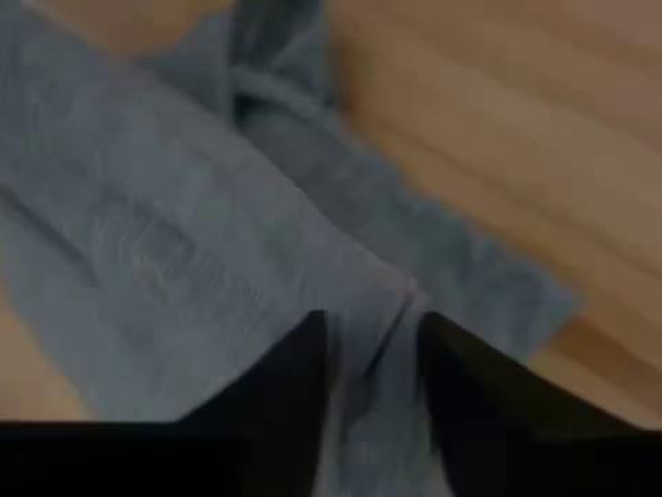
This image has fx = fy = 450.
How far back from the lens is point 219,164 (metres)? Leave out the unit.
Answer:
0.178
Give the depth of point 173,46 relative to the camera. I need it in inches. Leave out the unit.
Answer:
8.7
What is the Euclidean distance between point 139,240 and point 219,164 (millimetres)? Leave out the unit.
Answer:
57
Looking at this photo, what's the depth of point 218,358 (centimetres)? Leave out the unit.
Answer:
19.7
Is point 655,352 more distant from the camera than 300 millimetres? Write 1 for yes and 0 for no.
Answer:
0
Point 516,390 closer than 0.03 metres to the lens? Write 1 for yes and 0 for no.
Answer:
0
